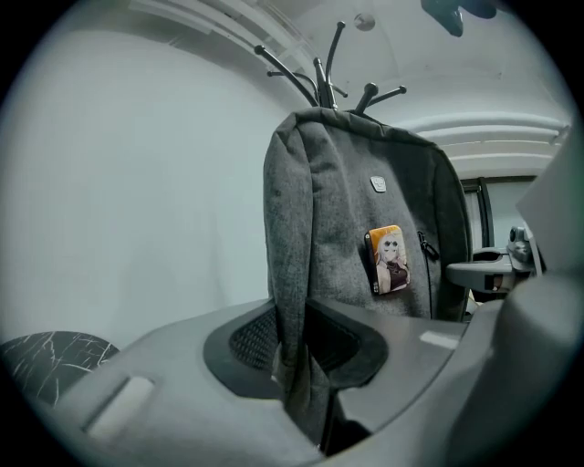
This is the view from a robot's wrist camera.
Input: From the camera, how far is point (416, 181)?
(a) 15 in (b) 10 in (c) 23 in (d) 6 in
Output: (d) 6 in
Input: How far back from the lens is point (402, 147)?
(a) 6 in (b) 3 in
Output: (a) 6 in
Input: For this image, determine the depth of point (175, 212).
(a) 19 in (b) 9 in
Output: (a) 19 in
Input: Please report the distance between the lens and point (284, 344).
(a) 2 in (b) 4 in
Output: (b) 4 in
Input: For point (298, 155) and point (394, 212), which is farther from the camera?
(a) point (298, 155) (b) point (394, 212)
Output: (b) point (394, 212)
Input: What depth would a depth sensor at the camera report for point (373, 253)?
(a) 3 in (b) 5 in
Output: (b) 5 in
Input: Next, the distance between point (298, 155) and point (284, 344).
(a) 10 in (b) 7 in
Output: (b) 7 in
